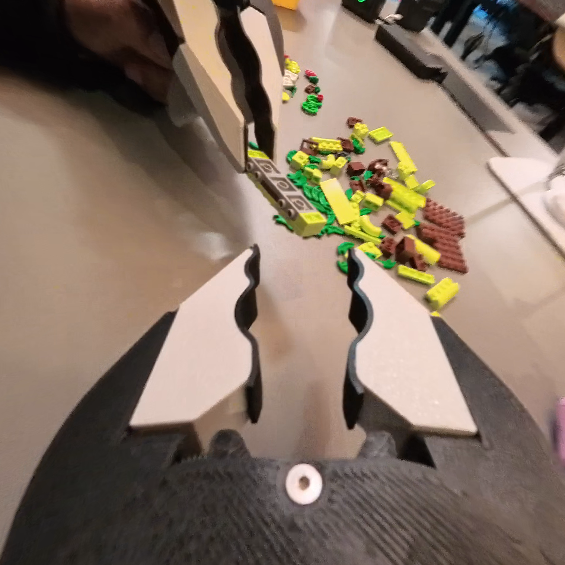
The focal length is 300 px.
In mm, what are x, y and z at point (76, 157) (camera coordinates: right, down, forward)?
(-134, -83, 209)

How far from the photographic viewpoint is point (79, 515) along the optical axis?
5.3 cm

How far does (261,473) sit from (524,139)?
0.680m

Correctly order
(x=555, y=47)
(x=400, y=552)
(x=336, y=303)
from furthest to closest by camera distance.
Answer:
(x=555, y=47) > (x=336, y=303) > (x=400, y=552)

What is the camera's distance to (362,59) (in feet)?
1.483

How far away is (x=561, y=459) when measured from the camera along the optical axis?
0.180m

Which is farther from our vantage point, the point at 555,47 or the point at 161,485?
the point at 555,47

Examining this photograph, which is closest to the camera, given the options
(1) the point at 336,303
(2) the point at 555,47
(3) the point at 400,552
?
(3) the point at 400,552

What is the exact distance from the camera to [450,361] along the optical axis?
74mm

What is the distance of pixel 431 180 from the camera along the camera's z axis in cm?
32.7

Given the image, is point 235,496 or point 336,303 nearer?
point 235,496

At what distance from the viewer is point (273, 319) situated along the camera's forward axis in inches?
7.31

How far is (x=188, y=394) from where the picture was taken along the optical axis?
71 millimetres

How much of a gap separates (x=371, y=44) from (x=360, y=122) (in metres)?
0.296

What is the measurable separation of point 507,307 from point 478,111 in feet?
1.408

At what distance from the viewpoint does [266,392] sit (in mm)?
163

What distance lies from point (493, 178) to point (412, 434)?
0.440 metres

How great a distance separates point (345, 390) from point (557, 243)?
356 mm

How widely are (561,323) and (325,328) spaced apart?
0.245 meters

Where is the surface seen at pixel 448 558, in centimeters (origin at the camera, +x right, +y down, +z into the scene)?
(2.4, 3.9, 4.1)

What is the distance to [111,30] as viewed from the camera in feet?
0.631

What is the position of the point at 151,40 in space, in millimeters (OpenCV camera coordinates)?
(-73, -139, 176)

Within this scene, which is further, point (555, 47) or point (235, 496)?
point (555, 47)
